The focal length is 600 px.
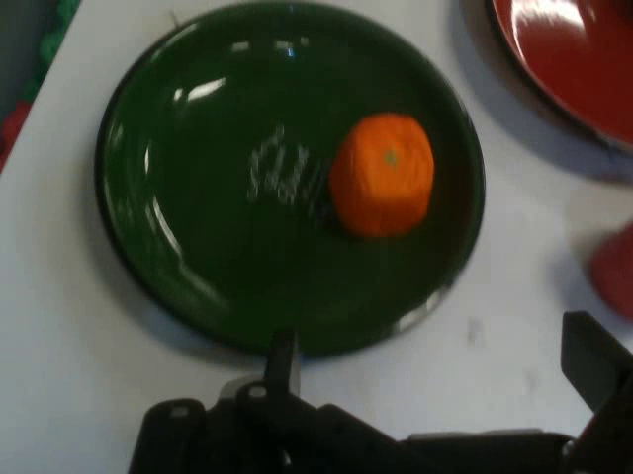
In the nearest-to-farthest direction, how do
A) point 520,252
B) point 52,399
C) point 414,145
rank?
point 52,399 → point 414,145 → point 520,252

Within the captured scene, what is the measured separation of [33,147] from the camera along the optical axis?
35.3 cm

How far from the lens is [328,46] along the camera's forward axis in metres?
0.392

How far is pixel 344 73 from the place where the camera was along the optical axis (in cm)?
39.5

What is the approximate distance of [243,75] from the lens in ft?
1.264

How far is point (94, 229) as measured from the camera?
1.117 feet

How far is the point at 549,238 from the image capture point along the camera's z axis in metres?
0.383

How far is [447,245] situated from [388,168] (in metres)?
0.058

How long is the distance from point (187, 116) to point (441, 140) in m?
0.159

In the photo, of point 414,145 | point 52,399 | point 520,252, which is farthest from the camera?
point 520,252

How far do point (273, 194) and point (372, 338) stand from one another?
0.108 meters

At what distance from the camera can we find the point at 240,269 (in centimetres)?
34.3

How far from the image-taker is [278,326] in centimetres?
32.8

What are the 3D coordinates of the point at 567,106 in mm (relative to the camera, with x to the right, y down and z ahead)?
(157, -82, 380)

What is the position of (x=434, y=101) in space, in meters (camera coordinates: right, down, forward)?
(0.074, -0.085, 0.378)

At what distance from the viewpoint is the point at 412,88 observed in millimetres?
385

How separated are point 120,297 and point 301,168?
0.132 meters

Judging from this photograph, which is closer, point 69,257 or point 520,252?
point 69,257

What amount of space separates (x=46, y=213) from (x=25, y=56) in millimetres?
375

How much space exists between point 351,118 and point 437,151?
0.196 ft

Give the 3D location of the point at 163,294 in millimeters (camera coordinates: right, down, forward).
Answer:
(-80, 30, 311)

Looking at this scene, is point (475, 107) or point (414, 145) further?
point (475, 107)

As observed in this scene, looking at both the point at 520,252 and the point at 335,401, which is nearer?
the point at 335,401
